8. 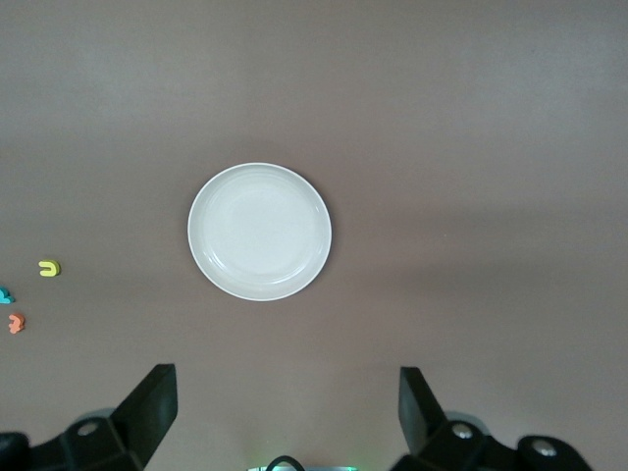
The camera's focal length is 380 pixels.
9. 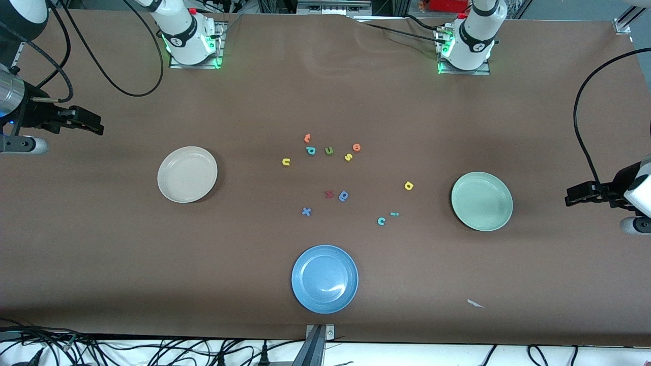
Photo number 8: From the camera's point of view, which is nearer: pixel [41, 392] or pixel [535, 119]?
pixel [535, 119]

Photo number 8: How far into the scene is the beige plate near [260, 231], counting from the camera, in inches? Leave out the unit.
21.5

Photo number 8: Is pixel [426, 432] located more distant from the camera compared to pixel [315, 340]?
No

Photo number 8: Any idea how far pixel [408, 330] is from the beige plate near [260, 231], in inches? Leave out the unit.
10.9

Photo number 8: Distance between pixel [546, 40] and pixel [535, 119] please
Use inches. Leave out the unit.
3.8

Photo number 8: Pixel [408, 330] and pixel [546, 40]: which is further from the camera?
pixel [408, 330]

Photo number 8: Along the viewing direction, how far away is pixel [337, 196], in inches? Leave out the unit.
21.2

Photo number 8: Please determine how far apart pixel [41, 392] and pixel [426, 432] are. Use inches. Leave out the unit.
28.8

